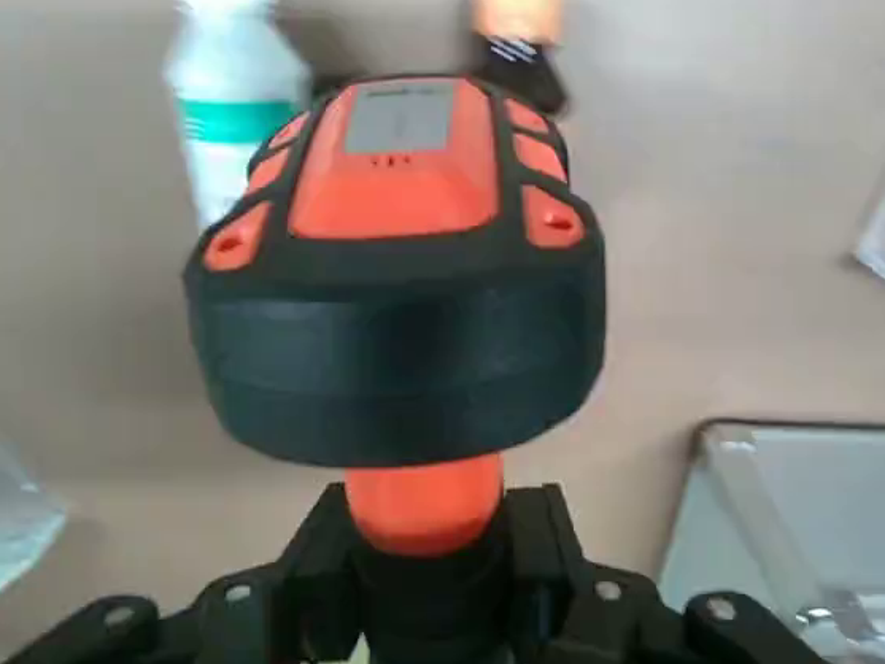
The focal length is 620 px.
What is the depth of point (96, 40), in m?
0.23
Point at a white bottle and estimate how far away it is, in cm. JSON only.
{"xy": [235, 77], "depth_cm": 20.4}
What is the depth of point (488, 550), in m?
0.11
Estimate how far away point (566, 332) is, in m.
0.08
